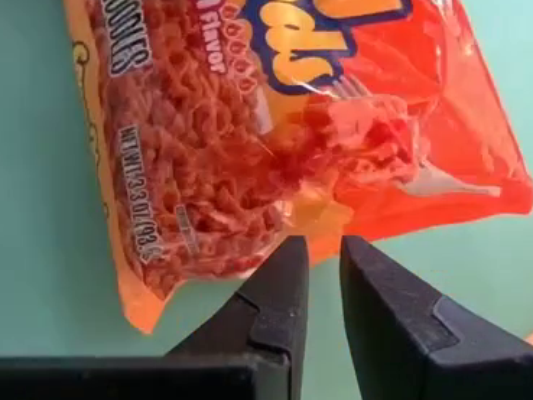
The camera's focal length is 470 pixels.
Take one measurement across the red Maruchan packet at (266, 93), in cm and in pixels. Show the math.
Real span ≈ 10.7 cm
Edge pixels: (90, 129), (478, 50)
Span in the image = √((478 - 90)² + (129 - 50)²) = 396 px
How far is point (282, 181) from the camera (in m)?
0.119
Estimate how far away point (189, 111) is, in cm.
11.8
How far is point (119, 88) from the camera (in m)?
0.121
